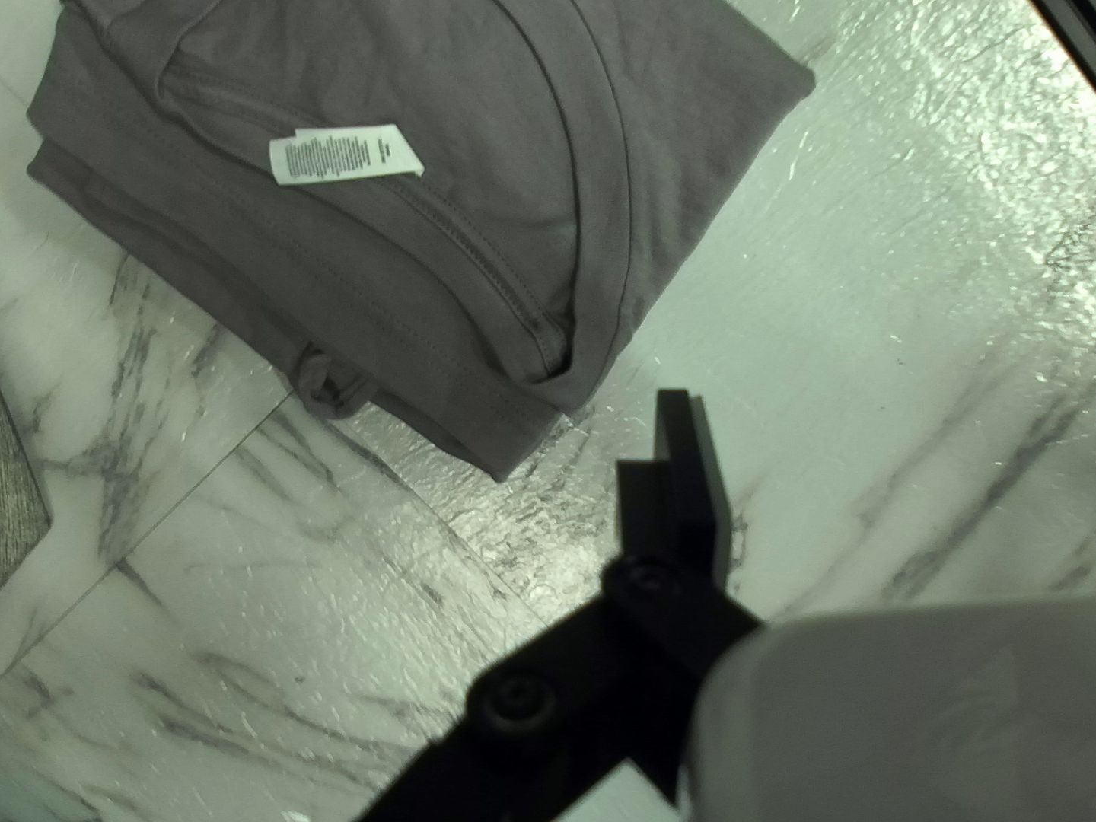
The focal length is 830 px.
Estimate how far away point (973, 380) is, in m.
0.344
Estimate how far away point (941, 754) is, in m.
0.068
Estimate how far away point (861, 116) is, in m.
0.321
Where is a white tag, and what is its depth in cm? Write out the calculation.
Position in the image: (344, 154)
Edges: (269, 159), (411, 148)
Size in pixels = √((411 - 269)² + (159 - 148)²) = 142 px
Physical size ≈ 5.4 cm
Distance from the camera = focal length × physical size / size in pixels = 830 × 5.4 / 142 = 31.6 cm
